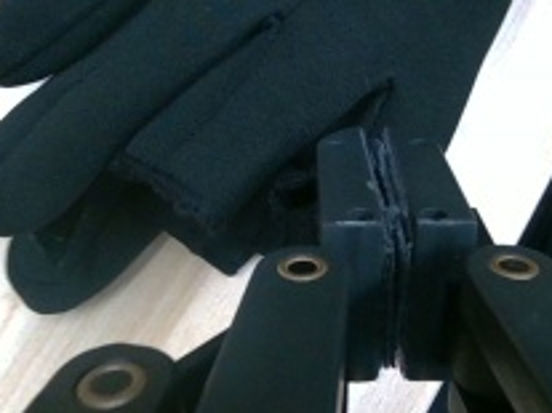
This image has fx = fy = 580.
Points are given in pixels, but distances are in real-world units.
**I'd like to know the distance between pixel [148, 163] and pixel [428, 281].**
8.4 centimeters

**please estimate depth for pixel [494, 225]**
18.9 centimeters

**How far away from the viewer does pixel [318, 329] sit?**
6.7 centimeters

**How far from pixel [286, 142] is pixel [353, 105]?**
2.6 centimeters

**Could you figure out which of pixel [148, 163] and pixel [454, 147] is farther away?**
pixel [454, 147]

**Depth to pixel [286, 142], please.**
15.4 centimeters

**Depth to pixel [353, 105], please.**
16.7 centimeters

